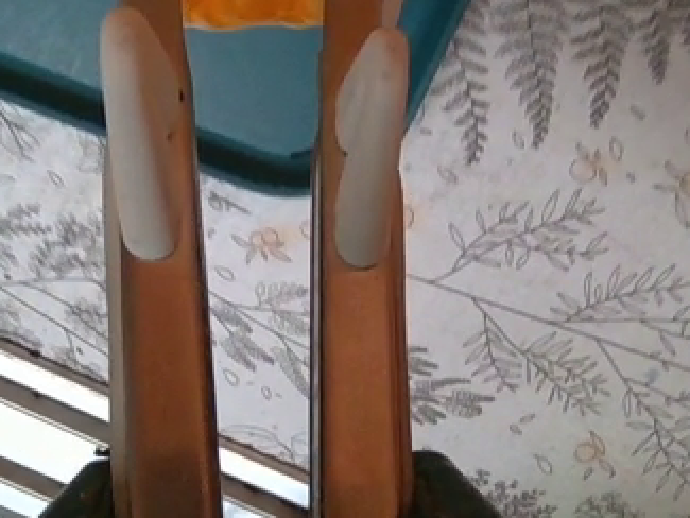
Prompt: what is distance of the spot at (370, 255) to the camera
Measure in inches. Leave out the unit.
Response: 3.3

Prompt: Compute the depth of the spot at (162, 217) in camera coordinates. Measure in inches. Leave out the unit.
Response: 3.1

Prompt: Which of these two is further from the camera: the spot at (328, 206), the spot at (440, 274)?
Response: spot at (440, 274)

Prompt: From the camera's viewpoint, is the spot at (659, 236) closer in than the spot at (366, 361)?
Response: Nope

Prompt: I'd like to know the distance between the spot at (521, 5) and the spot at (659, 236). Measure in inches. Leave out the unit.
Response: 3.3

